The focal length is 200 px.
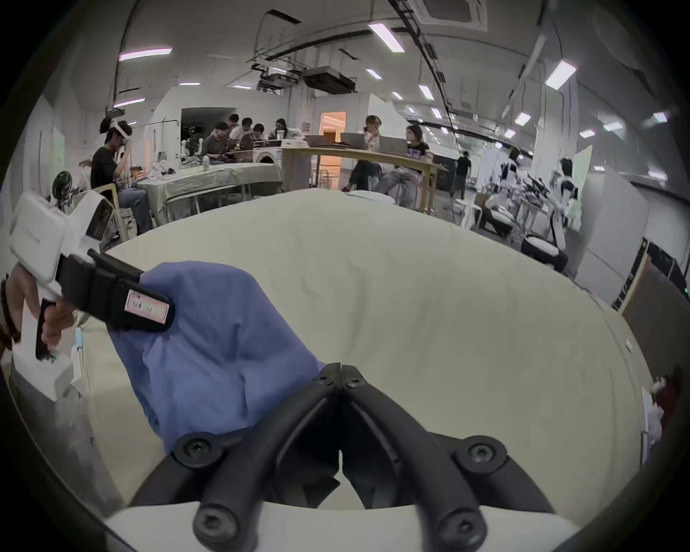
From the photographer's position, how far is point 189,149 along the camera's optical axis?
3.209 meters

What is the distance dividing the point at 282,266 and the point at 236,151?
3.125 meters

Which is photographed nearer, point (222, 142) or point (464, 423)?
point (464, 423)

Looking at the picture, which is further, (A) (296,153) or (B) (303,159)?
(B) (303,159)

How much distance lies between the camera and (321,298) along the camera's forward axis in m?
0.313

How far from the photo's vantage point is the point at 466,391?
194mm

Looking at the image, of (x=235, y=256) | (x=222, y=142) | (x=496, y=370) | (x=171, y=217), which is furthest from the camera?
(x=222, y=142)

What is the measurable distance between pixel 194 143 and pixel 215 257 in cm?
526.4

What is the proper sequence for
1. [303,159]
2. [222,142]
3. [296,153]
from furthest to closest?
1. [222,142]
2. [303,159]
3. [296,153]

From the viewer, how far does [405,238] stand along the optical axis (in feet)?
1.895

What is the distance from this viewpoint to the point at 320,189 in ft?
3.681

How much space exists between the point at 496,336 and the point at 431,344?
136 millimetres

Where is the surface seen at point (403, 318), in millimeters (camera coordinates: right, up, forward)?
(87, -64, 295)

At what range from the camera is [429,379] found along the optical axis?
0.210 m

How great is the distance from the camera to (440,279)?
404 mm

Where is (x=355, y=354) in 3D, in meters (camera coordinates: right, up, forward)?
(0.012, -0.094, 0.233)

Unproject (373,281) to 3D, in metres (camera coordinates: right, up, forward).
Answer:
(0.052, -0.009, 0.370)

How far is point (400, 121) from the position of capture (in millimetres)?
6680

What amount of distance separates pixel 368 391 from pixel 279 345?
0.078 metres

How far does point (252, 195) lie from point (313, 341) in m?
2.013

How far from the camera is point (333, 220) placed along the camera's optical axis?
25.26 inches

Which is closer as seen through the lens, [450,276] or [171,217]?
[450,276]

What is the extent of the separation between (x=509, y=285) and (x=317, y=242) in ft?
1.679
